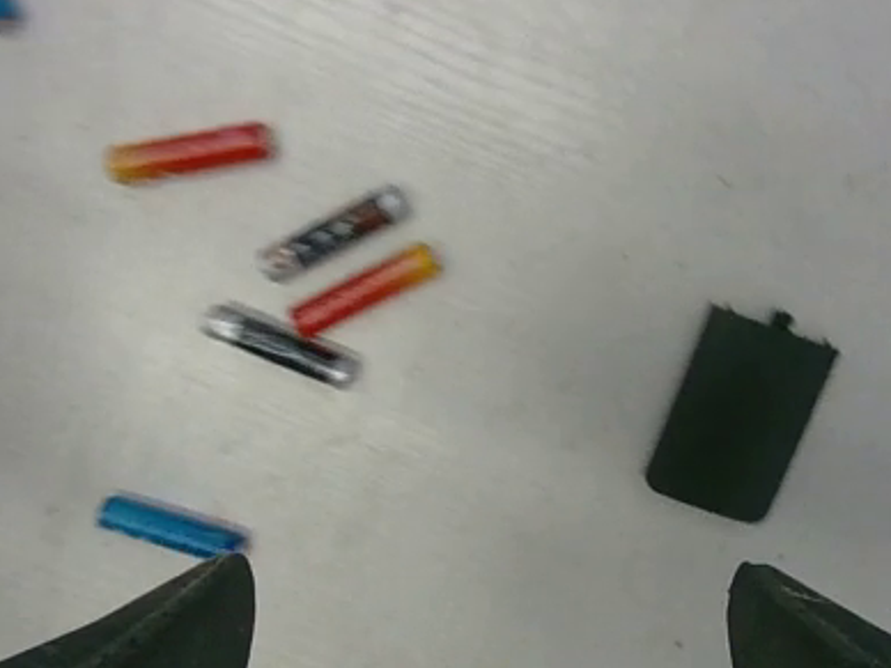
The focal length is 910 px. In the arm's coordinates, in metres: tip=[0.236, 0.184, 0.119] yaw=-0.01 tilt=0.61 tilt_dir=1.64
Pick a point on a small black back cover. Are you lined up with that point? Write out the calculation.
Small black back cover: at (752, 379)
Where the gripper would land if it went straight down: (515, 422)
Error right in the image ≈ 0.067 m
Error up in the image ≈ 0.015 m
Image right, in the arm's axes = (cos(yaw), sin(yaw)) = (cos(-0.01), sin(-0.01)) = (1.000, -0.010)
Image up, in the arm's axes = (-sin(yaw), cos(yaw)) = (0.010, 1.000)
Move = error right * image right + error up * image up = 0.067 * (1.000, -0.010) + 0.015 * (0.010, 1.000) = (0.067, 0.014) m
Target = tip + move = (0.236, 0.184) + (0.067, 0.014) = (0.303, 0.198) m
Distance to move = sqrt(0.067^2 + 0.014^2) = 0.068 m
Lined up (within 0.02 m)? 0.068 >= 0.02, so no
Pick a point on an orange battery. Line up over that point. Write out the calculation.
Orange battery: at (242, 143)
Where the gripper would land if it went straight down: (515, 422)
Error right in the image ≈ -0.073 m
Error up in the image ≈ 0.077 m
Image right, in the arm's axes = (cos(yaw), sin(yaw)) = (cos(-0.01), sin(-0.01)) = (1.000, -0.010)
Image up, in the arm's axes = (-sin(yaw), cos(yaw)) = (0.010, 1.000)
Move = error right * image right + error up * image up = -0.073 * (1.000, -0.010) + 0.077 * (0.010, 1.000) = (-0.072, 0.078) m
Target = tip + move = (0.236, 0.184) + (-0.072, 0.078) = (0.164, 0.262) m
Distance to move = sqrt((-0.072)^2 + 0.078^2) = 0.106 m
Already lined up (within 0.02 m)? 0.106 >= 0.02, so no
